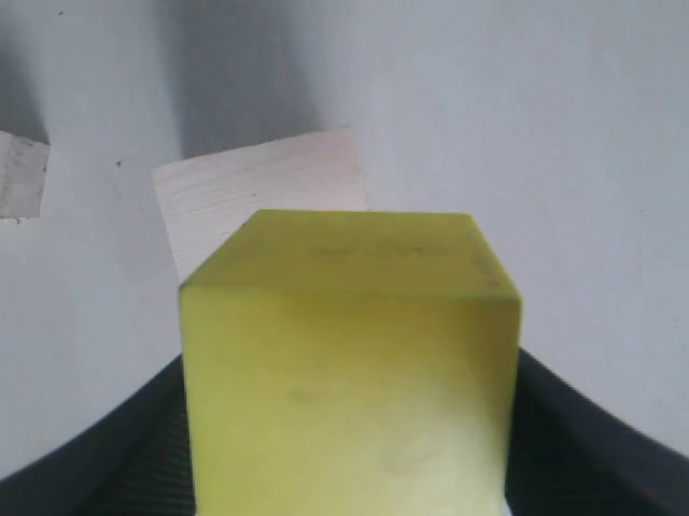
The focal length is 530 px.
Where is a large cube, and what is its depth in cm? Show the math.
Position in the image: (352, 338)
Edge pixels: (184, 363), (516, 363)
Span in pixels = 516 - 184 = 332 px
Actual span ~ 5.1 cm
Depth = focal length * actual span / span in pixels = 530 * 5.1 / 332 = 8.1 cm
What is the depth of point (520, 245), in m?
0.307
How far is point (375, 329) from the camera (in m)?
0.081
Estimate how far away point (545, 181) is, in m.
0.308
